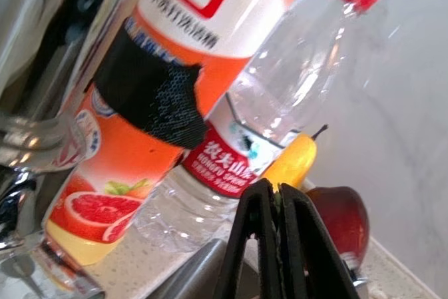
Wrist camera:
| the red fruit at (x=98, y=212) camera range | 8.3 inches |
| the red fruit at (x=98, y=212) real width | 1.2 inches |
